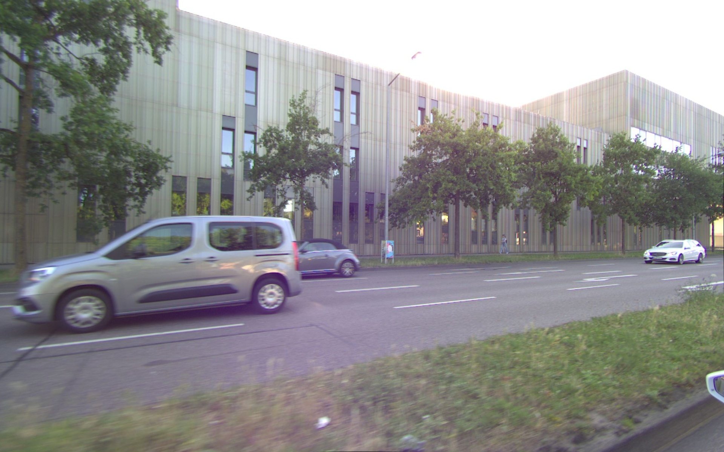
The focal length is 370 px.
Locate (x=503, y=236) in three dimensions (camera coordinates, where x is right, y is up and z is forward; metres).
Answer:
(12.58, -0.68, 33.66)

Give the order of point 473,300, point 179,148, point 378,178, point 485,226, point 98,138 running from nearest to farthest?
1. point 473,300
2. point 98,138
3. point 179,148
4. point 378,178
5. point 485,226

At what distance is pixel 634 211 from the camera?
38.7m

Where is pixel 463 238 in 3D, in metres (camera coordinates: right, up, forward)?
(8.59, -0.82, 32.40)

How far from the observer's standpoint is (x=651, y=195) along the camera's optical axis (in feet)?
122

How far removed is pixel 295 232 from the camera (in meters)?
7.25

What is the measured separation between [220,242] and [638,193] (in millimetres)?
37159

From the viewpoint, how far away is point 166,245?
6.00m

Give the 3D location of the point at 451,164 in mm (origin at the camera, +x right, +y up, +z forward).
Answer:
(5010, 3570, 21312)

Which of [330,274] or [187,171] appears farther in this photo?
[187,171]

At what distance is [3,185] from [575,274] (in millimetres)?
25356

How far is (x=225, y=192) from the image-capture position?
22.5 m

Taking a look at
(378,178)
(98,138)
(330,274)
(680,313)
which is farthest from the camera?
(378,178)

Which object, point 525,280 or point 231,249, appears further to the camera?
point 525,280

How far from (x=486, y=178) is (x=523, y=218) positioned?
18.5 metres

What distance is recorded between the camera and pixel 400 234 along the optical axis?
28.9 m

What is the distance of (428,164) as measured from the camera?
78.3 feet

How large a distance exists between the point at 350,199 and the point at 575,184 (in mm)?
15525

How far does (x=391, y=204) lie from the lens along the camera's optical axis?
22101 millimetres

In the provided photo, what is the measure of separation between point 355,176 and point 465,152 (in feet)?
30.7

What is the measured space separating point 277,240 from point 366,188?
19.3 metres

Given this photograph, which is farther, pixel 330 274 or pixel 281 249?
pixel 330 274

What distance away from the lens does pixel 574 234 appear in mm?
41121
